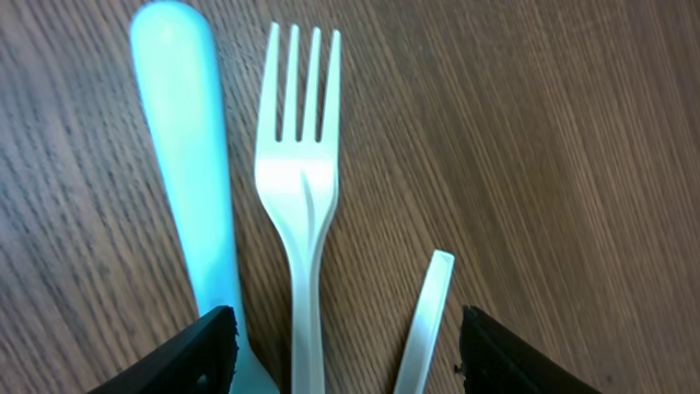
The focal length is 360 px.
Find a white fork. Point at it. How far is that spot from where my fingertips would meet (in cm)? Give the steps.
Where the fingertips would meet: at (347, 323), depth ≈ 9.5 cm
White fork: at (295, 163), depth ≈ 11.1 cm
Ahead = object depth - fingertip depth = 11.1 - 9.5 = 1.6 cm
Right of the fingertips ≈ -1.6 cm
Down from the fingertips ≈ -4.4 cm
Total distance = √(ahead² + right² + down²) = √(1.6² + (-1.6)² + (-4.4)²) = 4.9 cm
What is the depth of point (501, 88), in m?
0.145
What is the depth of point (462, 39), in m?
0.139
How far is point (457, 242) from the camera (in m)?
0.137
